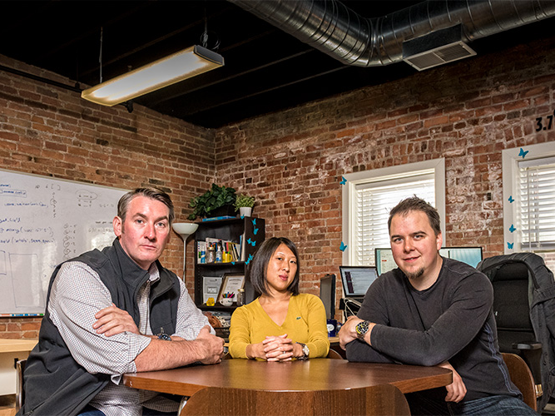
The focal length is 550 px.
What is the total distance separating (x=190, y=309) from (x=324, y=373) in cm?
82

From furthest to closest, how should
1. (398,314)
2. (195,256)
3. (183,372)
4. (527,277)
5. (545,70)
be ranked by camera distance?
(195,256)
(545,70)
(527,277)
(398,314)
(183,372)

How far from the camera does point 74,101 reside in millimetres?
5812

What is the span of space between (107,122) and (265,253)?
3652 millimetres

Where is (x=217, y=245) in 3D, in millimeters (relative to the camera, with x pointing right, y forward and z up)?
(-706, 6531, -437)

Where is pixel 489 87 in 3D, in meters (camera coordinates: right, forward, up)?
(1.91, 4.97, 1.08)

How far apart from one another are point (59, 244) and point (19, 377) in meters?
3.55

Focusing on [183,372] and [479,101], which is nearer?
[183,372]

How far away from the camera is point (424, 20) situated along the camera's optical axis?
3.93 meters

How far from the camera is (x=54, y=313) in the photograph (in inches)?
77.2

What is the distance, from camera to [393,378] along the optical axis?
1.64m

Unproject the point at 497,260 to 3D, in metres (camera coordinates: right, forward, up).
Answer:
(1.38, 3.46, -0.33)

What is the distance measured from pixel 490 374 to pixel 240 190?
500 cm

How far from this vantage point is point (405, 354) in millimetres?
1969

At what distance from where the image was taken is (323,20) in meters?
3.85

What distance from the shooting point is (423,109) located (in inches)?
211

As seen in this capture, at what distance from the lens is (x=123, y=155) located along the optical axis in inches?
244

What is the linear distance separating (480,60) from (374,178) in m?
1.48

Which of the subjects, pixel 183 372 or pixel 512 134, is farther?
pixel 512 134

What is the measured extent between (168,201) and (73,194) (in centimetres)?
369

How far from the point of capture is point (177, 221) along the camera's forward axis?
6686mm

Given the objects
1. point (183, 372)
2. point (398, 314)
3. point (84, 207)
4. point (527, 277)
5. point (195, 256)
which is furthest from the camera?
point (195, 256)
